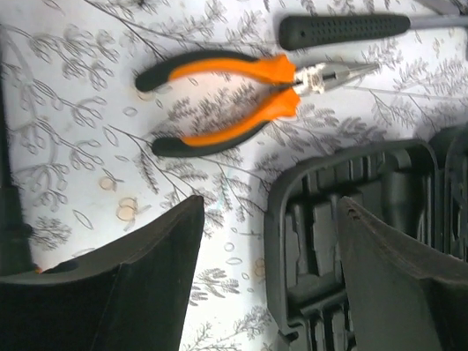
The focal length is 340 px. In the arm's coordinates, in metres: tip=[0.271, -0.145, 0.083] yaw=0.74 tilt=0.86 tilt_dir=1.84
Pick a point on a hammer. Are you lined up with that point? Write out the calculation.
Hammer: pixel (301, 32)
Where the gripper would land if lowered straight down: (213, 175)
Error right in the picture: about 0.053 m
Error up in the picture: about 0.088 m
Picture right, in the arm's axes = (cos(yaw), sin(yaw)) = (cos(0.74), sin(0.74)) = (0.738, 0.674)
Picture up, in the arm's axes = (-sin(yaw), cos(yaw)) = (-0.674, 0.738)
Move = error right * picture right + error up * picture up = 0.053 * (0.738, 0.674) + 0.088 * (-0.674, 0.738) = (-0.020, 0.101) m
New position = tip + move = (0.271, -0.145) + (-0.020, 0.101) = (0.251, -0.044) m
Distance to move = sqrt((-0.020)^2 + 0.101^2) = 0.103 m
Lined up (within 0.02 m)? 0.103 >= 0.02, so no
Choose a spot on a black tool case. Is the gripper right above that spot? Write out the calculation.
Black tool case: pixel (425, 187)
Where the gripper would land if lowered straight down: (213, 175)
Error right in the picture: about 0.162 m
Error up in the picture: about -0.019 m
Picture right, in the arm's axes = (cos(yaw), sin(yaw)) = (cos(0.74), sin(0.74)) = (0.738, 0.674)
Picture up, in the arm's axes = (-sin(yaw), cos(yaw)) = (-0.674, 0.738)
Move = error right * picture right + error up * picture up = 0.162 * (0.738, 0.674) + (-0.019) * (-0.674, 0.738) = (0.132, 0.095) m
New position = tip + move = (0.271, -0.145) + (0.132, 0.095) = (0.403, -0.050) m
Distance to move = sqrt(0.132^2 + 0.095^2) = 0.163 m
Lined up (within 0.02 m)? 0.163 >= 0.02, so no
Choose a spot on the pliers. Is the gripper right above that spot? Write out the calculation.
Pliers: pixel (316, 78)
Where the gripper would land if lowered straight down: (213, 175)
Error right in the picture: about 0.065 m
Error up in the picture: about 0.061 m
Picture right, in the arm's axes = (cos(yaw), sin(yaw)) = (cos(0.74), sin(0.74)) = (0.738, 0.674)
Picture up, in the arm's axes = (-sin(yaw), cos(yaw)) = (-0.674, 0.738)
Move = error right * picture right + error up * picture up = 0.065 * (0.738, 0.674) + 0.061 * (-0.674, 0.738) = (0.007, 0.089) m
New position = tip + move = (0.271, -0.145) + (0.007, 0.089) = (0.278, -0.056) m
Distance to move = sqrt(0.007^2 + 0.089^2) = 0.089 m
Lined up (within 0.02 m)? 0.089 >= 0.02, so no
